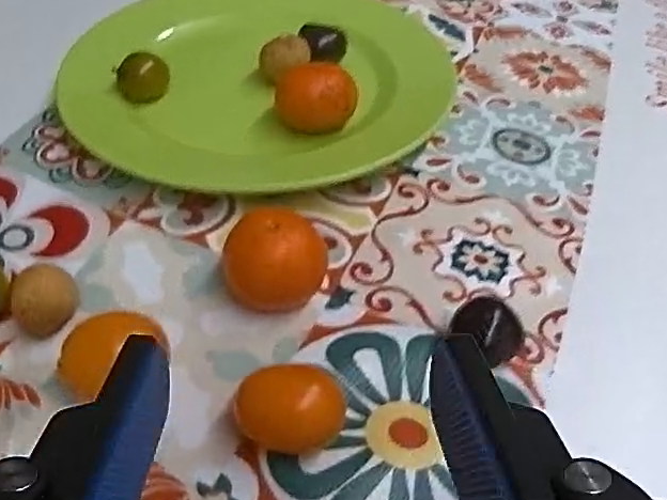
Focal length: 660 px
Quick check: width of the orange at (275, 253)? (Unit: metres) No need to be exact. 0.04
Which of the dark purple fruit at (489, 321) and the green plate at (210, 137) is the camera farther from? green plate
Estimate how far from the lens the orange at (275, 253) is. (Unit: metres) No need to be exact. 0.24
